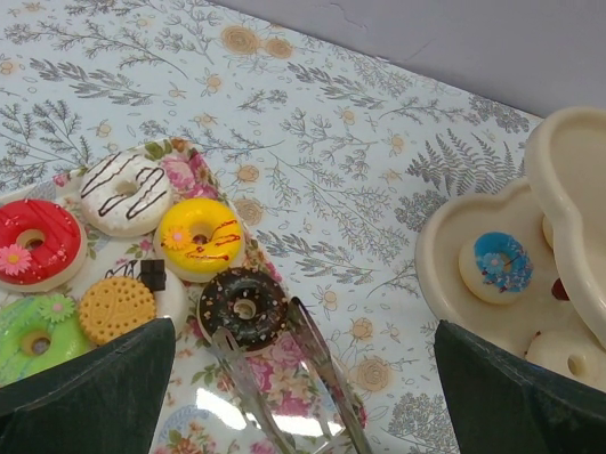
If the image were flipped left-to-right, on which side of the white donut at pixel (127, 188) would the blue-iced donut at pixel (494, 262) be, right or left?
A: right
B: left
B
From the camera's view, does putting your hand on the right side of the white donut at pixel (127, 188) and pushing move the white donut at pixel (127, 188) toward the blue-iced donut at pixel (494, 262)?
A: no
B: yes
A
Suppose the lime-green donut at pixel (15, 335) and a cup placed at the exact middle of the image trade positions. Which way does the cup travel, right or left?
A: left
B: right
A
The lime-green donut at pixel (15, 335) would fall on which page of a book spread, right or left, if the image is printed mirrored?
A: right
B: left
A
